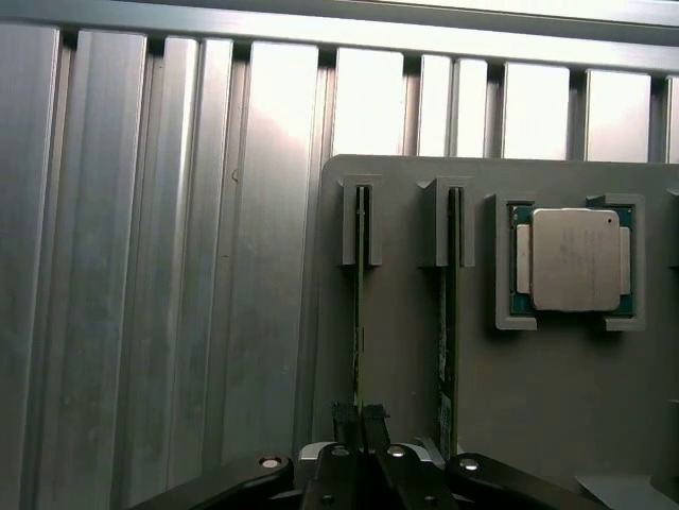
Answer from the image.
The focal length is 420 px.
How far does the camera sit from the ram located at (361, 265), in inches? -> I'd say 6.2 inches.
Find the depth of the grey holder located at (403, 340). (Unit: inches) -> The camera is 7.0 inches from the grey holder located at (403, 340).
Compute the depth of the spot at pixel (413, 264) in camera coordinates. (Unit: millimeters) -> 180 millimeters.
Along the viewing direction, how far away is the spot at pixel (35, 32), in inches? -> Looks like 7.4 inches.
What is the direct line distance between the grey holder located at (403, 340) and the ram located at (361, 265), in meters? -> Roughly 0.043 meters in a straight line.
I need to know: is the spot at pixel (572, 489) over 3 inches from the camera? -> Yes.
